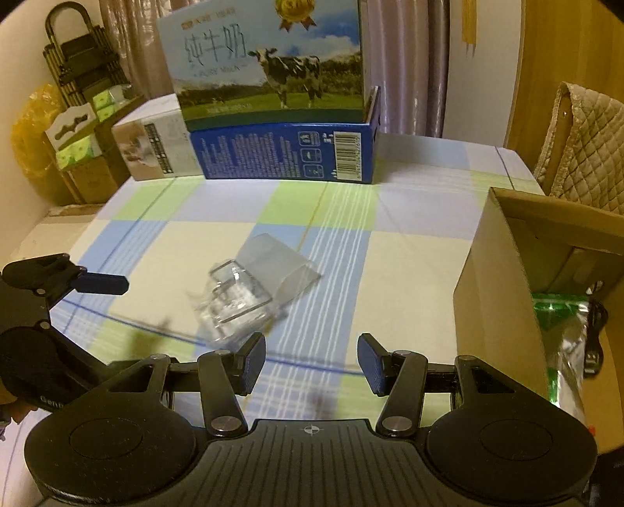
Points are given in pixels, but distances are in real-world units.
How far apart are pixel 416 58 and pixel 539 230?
116.1 centimetres

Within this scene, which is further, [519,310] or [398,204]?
[398,204]

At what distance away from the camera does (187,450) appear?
1.81 inches

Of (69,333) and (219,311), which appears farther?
(69,333)

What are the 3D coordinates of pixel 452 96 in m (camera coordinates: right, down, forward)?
(0.564, -0.694, 0.917)

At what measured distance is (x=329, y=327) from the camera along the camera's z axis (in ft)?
0.86

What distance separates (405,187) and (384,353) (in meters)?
0.33

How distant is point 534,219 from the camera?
169 mm

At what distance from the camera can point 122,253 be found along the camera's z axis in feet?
1.19

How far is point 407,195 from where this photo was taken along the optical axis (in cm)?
37.0

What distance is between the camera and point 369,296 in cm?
27.6

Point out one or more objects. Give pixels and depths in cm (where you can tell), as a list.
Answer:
- black cable [594,343]
- flat blue box [284,154]: 38.9 cm

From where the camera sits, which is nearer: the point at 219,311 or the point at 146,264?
the point at 219,311

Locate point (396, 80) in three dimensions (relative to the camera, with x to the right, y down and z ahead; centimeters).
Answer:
(37.0, -83.1, 104.3)

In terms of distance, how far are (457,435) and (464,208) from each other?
0.36 m

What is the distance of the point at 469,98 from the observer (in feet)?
2.26

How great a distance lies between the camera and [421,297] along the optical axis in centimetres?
26.9

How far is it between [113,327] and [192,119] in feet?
1.02
